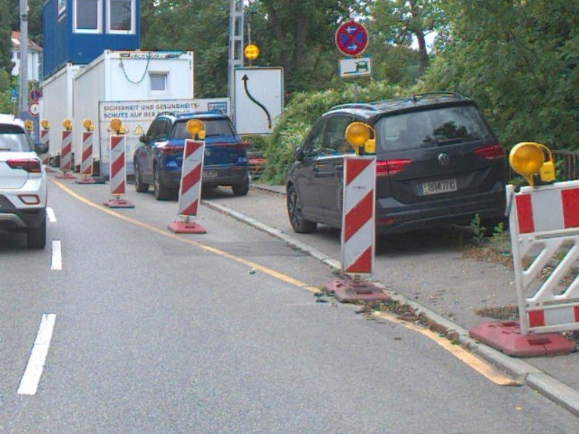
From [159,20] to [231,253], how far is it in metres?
33.0

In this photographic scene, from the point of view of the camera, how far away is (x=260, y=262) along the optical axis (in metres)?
14.1

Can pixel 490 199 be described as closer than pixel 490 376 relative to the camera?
No

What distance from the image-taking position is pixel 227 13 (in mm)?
38337

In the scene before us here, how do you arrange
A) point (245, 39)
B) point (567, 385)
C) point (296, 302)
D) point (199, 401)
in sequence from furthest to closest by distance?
point (245, 39), point (296, 302), point (567, 385), point (199, 401)

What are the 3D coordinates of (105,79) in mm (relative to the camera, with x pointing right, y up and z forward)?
(-4968, 3554, 33867)

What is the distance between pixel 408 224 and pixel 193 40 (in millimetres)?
27444

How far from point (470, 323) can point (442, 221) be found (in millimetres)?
4384

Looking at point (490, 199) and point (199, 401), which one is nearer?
point (199, 401)

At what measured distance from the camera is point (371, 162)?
11.7 metres

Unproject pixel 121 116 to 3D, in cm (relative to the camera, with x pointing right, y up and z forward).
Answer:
(-423, 241, 3165)

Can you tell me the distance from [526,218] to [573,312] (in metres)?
0.67

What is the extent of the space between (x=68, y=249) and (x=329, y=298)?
180 inches

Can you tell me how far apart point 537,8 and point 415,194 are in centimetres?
846

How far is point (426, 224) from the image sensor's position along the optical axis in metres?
14.2

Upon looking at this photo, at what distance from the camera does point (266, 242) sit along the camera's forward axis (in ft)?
56.0

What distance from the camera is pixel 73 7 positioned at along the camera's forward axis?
4065cm

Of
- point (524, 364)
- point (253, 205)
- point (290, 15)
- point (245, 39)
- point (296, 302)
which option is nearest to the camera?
point (524, 364)

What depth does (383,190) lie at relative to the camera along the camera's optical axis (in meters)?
11.8

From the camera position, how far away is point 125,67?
3366 centimetres

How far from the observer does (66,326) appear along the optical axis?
9476 millimetres

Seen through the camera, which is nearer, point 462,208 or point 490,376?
point 490,376

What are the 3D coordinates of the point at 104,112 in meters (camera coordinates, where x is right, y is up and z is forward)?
(-4.64, 2.50, 31.54)
